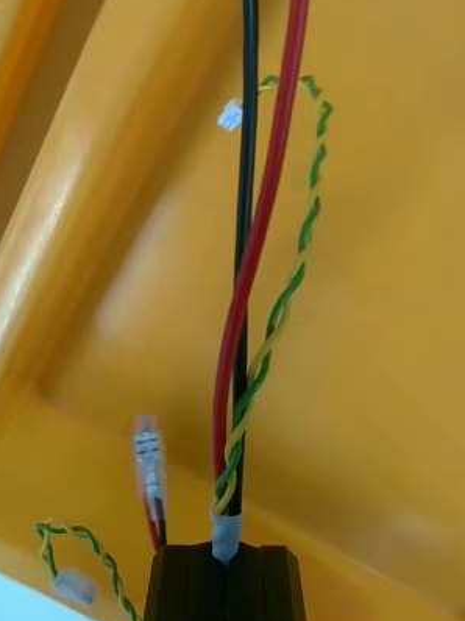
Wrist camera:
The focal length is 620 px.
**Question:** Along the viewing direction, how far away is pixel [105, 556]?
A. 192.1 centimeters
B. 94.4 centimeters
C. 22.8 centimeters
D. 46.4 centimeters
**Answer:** C. 22.8 centimeters

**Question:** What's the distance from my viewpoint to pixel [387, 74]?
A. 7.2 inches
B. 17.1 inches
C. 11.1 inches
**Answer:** A. 7.2 inches

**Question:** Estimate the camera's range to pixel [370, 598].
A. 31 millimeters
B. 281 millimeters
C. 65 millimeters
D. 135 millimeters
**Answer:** B. 281 millimeters

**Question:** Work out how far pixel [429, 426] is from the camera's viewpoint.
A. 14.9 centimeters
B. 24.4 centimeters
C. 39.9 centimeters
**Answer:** B. 24.4 centimeters

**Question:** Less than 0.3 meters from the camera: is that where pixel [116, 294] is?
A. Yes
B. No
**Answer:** A. Yes

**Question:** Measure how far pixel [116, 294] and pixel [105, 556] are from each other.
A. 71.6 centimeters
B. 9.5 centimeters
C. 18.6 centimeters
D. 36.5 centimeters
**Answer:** B. 9.5 centimeters

